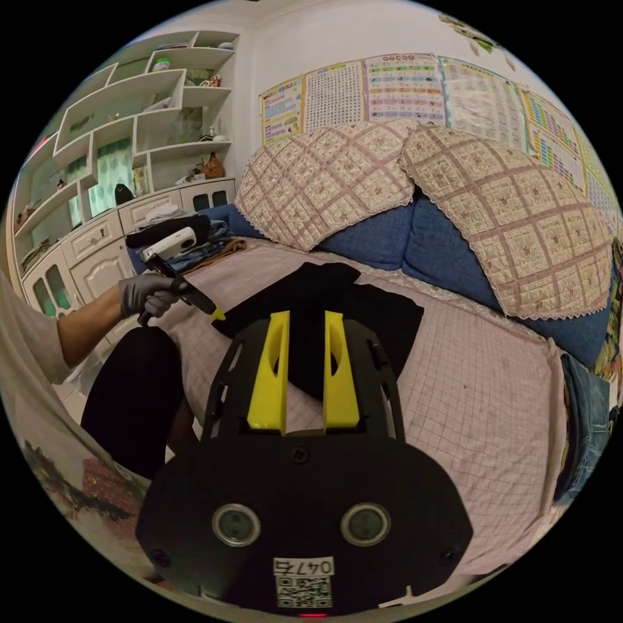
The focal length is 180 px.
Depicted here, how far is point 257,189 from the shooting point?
904mm

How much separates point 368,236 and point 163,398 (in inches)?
31.56

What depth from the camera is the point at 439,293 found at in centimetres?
54.2

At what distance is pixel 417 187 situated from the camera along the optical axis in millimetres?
537

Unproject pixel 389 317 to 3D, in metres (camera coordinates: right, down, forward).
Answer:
(0.197, 0.005, 0.432)

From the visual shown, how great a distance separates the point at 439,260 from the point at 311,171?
0.663m

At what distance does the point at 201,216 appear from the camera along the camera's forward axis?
2.524ft

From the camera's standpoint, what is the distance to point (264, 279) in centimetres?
61.2

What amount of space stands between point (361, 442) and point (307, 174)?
0.956m

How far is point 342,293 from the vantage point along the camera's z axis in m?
0.516

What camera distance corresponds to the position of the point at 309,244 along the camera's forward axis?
0.777 metres

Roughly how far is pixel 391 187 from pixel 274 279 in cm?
56.1

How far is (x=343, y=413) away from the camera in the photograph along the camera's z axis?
6.3 centimetres

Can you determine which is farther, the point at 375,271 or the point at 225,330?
the point at 375,271

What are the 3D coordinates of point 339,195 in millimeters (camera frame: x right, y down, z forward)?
(118, -482, 645)

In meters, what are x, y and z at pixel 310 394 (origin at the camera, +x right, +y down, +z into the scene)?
(0.000, 0.132, 0.285)

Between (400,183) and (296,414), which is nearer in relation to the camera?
(296,414)

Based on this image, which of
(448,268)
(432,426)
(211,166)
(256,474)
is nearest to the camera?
(256,474)

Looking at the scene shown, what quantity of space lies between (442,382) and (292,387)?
0.286 metres

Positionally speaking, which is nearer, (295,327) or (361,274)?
(295,327)

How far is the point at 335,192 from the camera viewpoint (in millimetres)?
649

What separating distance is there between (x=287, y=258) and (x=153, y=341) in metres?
0.587

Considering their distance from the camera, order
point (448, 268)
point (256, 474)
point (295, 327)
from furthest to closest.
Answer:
point (448, 268) → point (295, 327) → point (256, 474)
